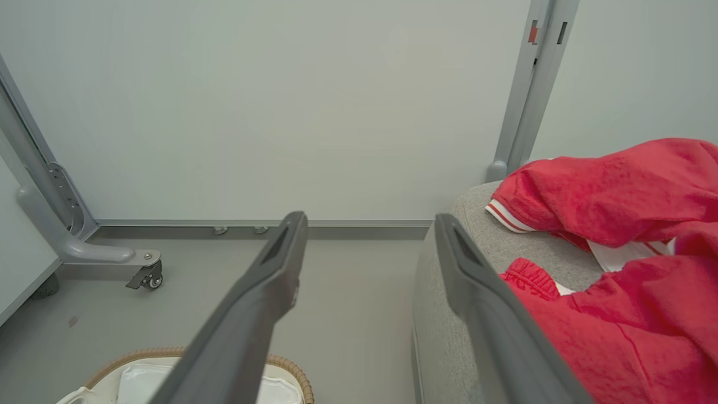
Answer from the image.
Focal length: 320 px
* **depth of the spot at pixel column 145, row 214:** 772 millimetres
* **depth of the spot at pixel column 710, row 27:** 516 millimetres
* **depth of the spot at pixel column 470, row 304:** 80 millimetres
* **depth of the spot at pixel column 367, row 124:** 638 millimetres
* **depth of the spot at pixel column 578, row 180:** 267 millimetres
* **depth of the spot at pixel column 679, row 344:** 148 millimetres
